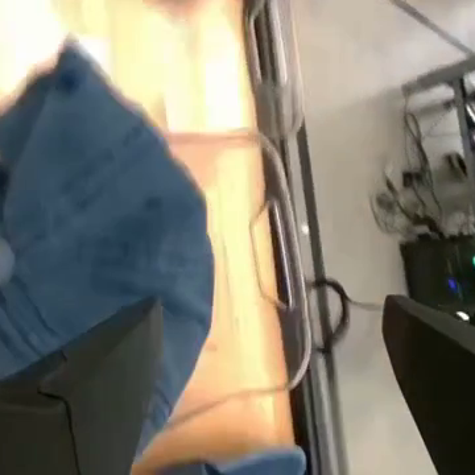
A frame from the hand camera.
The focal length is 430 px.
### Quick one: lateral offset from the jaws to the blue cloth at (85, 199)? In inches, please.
Maybe 3.4 in to the left.

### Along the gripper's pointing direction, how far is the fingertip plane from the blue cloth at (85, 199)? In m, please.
0.118 m or so.

